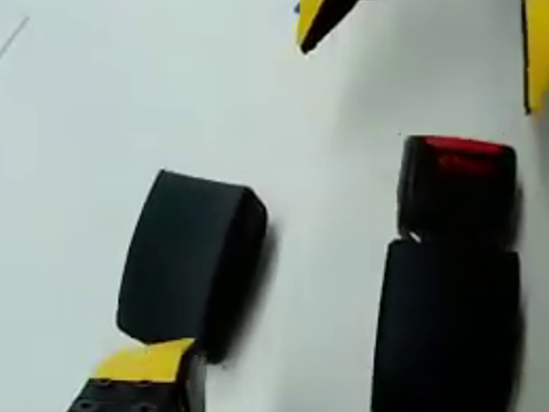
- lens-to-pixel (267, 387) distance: 17.1cm
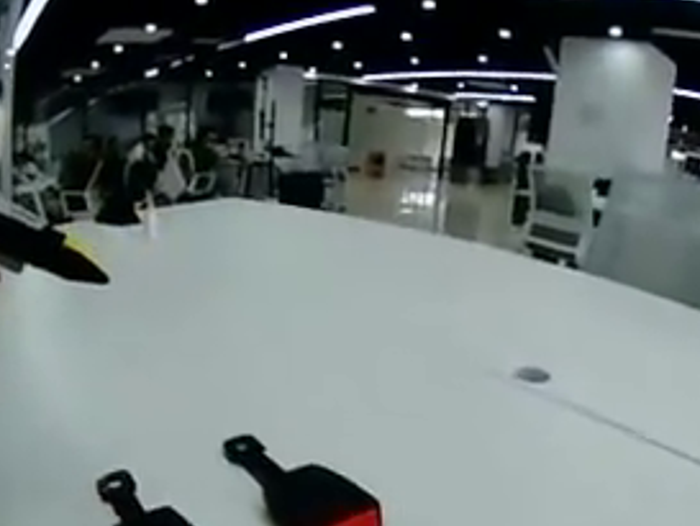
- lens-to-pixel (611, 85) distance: 459.5cm
